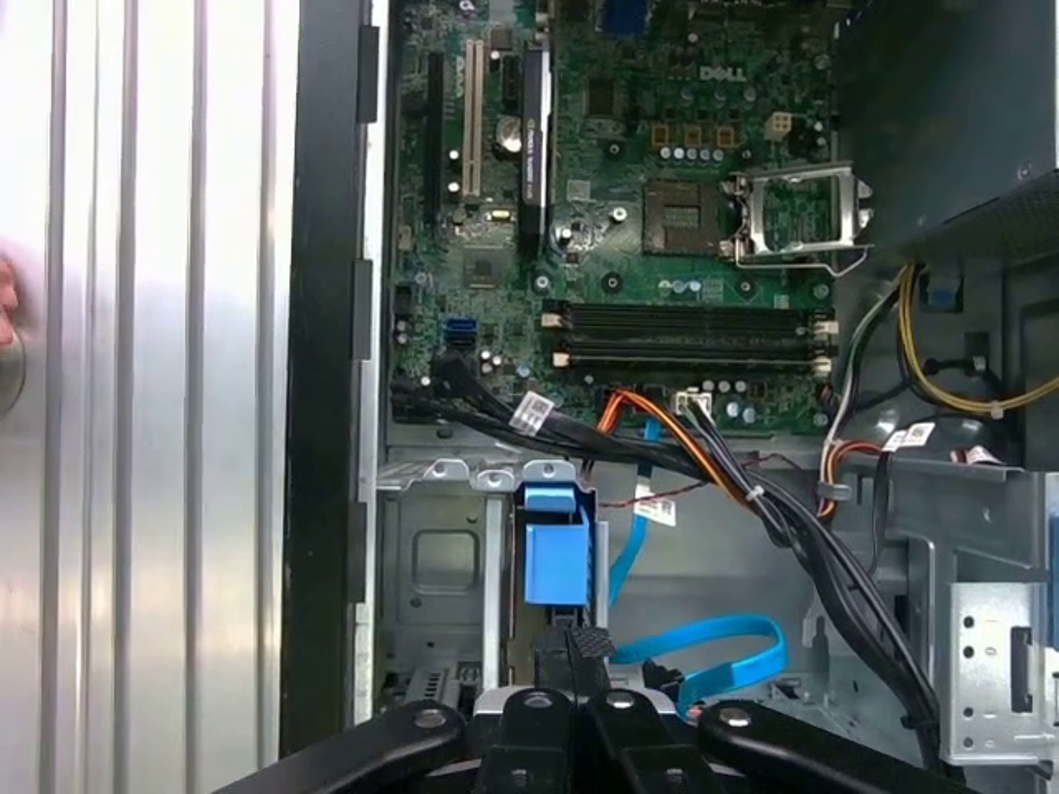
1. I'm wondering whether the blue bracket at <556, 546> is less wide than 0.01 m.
no
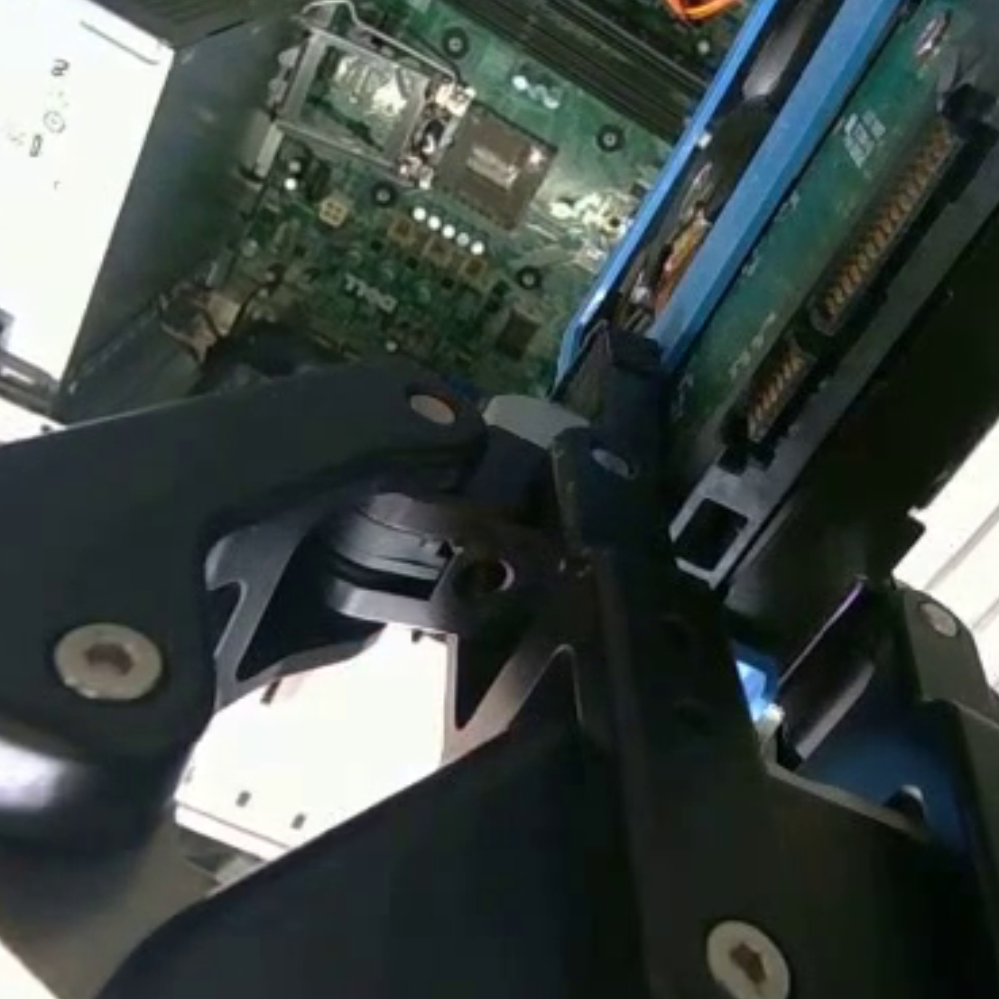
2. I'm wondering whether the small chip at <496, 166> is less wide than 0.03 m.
no
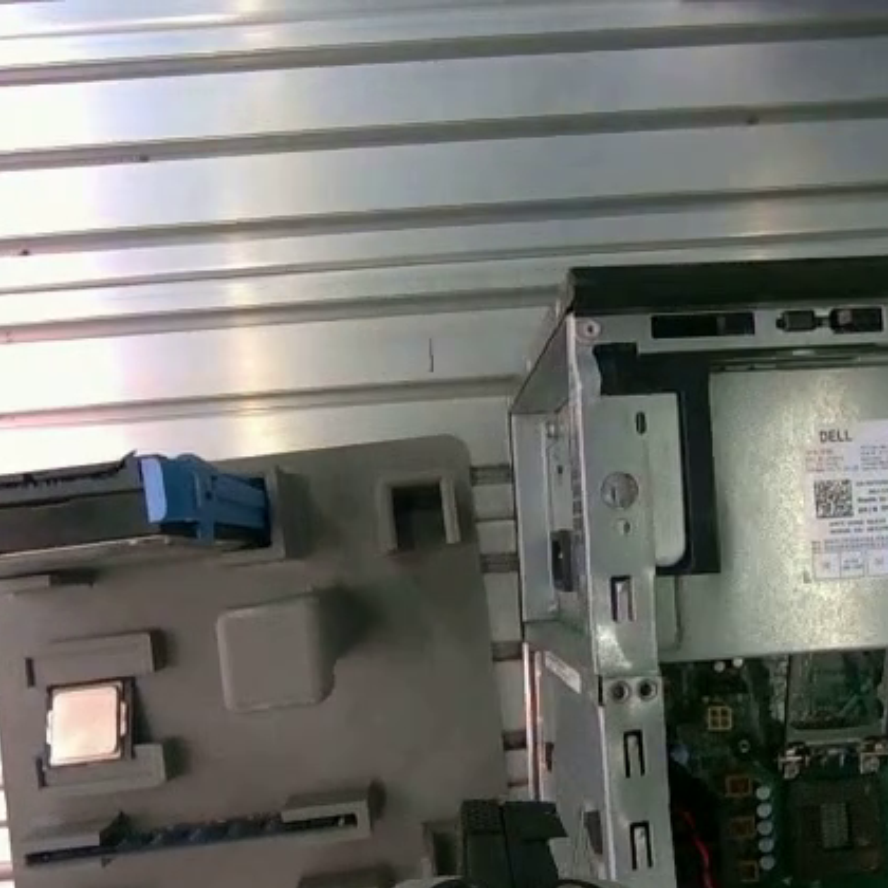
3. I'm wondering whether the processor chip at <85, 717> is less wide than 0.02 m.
no
